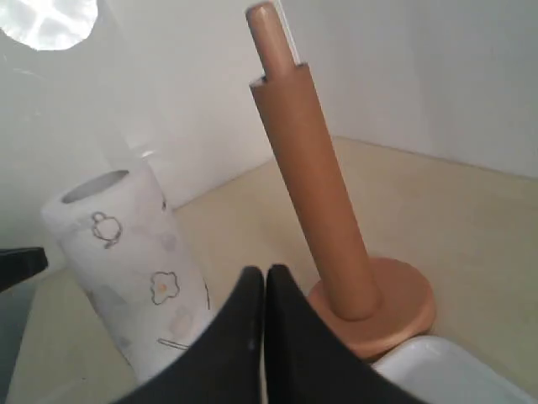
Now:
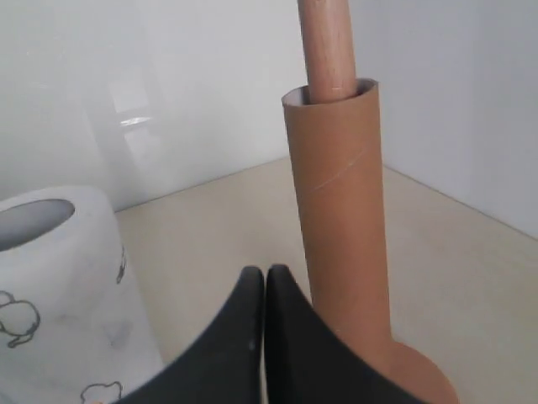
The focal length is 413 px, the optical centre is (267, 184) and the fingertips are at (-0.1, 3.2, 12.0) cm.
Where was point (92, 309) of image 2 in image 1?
[150, 224]
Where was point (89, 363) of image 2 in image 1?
[153, 258]
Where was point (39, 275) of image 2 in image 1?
[117, 202]
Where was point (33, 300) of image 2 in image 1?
[116, 216]
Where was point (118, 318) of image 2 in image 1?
[167, 232]
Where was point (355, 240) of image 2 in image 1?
[315, 167]
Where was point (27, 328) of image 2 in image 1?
[114, 235]
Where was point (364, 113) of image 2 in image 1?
[301, 81]
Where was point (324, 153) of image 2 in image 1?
[281, 112]
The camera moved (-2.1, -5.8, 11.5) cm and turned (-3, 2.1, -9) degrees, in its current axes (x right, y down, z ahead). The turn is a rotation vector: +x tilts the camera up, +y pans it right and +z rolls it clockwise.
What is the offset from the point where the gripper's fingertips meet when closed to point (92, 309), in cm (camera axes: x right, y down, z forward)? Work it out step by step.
Match in image 1: (150, 224)
Lens distortion: small
Without the rotation = (150, 224) rotated by (3, -2.1, 9) degrees = (131, 183)
Shift in y = 183 - 309 = -126 px
Pixels from centre = 183 - 184 = -1 px
Depth = (focal length × move down - pixels from centre × move ahead) / shift = (413 × (-5.8) - (-1) × 11.5) / (-126) = (-2395.4 - (-11.5)) / (-126) = -2383.9 / (-126) = 18.9 cm
Right of the camera = (x - centre x) × depth / focal length = (92 - 267) × 18.9 / 413 = -8.0 cm
Down from the camera = (y - centre y) × depth / focal length = (309 - 184) × 18.9 / 413 = 5.7 cm
Offset = (right, down, depth) - fingertips = (-8.0, 5.7, 18.9) - (-0.1, 3.2, 12.0) = (-7.9, 2.5, 6.9) cm
If I closed now, would that point be between the fingertips? no
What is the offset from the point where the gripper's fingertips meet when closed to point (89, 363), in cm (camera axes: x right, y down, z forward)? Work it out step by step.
Match in image 1: (153, 258)
Lens distortion: small
Without the rotation = (153, 258) rotated by (3, -2.1, 9) degrees = (129, 217)
Shift in y = 217 - 363 = -146 px
Pixels from centre = 217 - 184 = 33 px
Depth = (focal length × move down - pixels from centre × move ahead) / shift = (413 × (-5.8) - 33 × 11.5) / (-146) = (-2395.4 - 379.5) / (-146) = -2774.9 / (-146) = 19.0 cm
Right of the camera ≈ -8.1 cm
Down from the camera ≈ 8.1 cm
Offset = (right, down, depth) - fingertips = (-8.1, 8.1, 19.0) - (-0.1, 3.2, 12.0) = (-8.0, 4.9, 7.0) cm
If I closed now, would that point be between the fingertips? no
